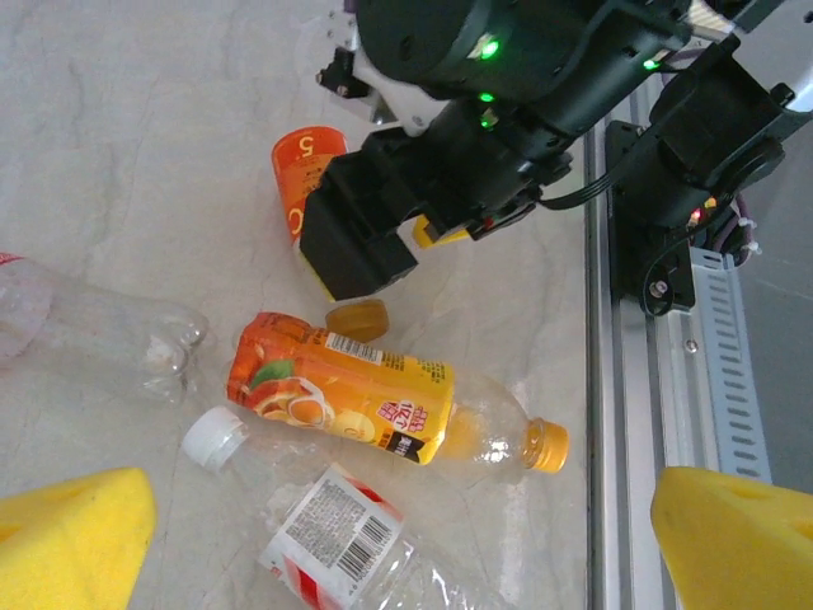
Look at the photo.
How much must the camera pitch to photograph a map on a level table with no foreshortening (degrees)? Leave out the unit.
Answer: 29
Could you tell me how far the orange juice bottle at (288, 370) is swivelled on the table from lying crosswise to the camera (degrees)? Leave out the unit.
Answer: 5
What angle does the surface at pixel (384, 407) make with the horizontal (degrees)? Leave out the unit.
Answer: 28
